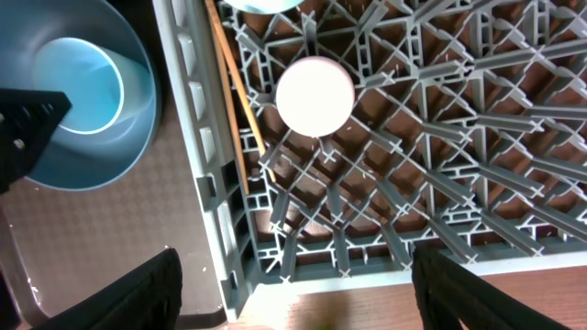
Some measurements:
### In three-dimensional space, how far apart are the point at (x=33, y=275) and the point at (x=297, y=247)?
358 mm

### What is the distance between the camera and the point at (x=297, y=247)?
344 mm

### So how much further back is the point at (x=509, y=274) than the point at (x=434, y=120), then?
48 mm

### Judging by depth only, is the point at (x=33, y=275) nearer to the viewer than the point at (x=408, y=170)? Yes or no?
No

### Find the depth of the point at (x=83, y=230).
373 mm

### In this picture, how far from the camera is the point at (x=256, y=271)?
337 mm

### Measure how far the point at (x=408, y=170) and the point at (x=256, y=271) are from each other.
203 mm

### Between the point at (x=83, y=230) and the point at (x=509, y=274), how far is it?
522 mm

